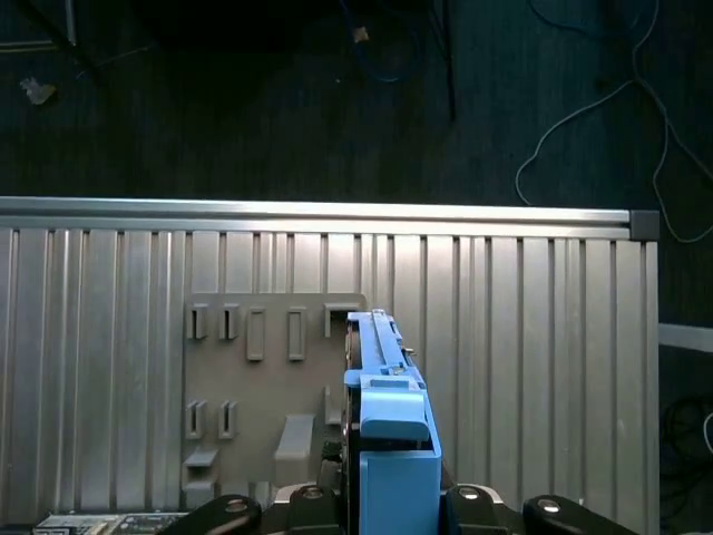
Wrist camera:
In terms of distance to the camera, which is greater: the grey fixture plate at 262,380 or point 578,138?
point 578,138
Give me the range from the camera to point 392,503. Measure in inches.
about 4.2in
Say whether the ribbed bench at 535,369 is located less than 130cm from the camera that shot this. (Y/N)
Y
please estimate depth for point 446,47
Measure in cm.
about 125.5cm
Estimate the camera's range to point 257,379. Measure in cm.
about 50.7cm
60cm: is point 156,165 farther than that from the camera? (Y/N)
Y
